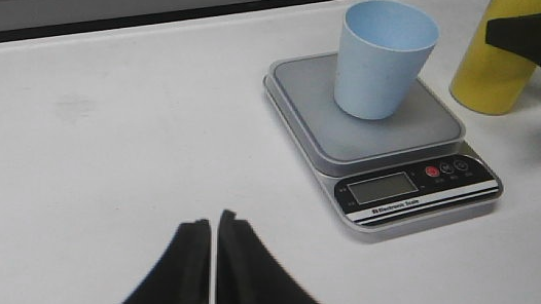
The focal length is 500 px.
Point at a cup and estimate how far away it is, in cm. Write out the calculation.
Position in the image: (389, 37)
Opposite edges: (375, 119), (395, 2)
Span in pixels = sqrt((395 - 375)^2 + (119 - 2)^2) = 119 px
True span: about 10.1 cm
Depth = focal length * true span / span in pixels = 500 * 10.1 / 119 = 42.4 cm
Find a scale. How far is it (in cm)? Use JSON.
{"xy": [404, 167], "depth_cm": 42.9}
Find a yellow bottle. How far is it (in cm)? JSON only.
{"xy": [492, 77], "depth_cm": 48.8}
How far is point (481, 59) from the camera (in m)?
0.487
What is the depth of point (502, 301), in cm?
36.8
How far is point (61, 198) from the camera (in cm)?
41.7
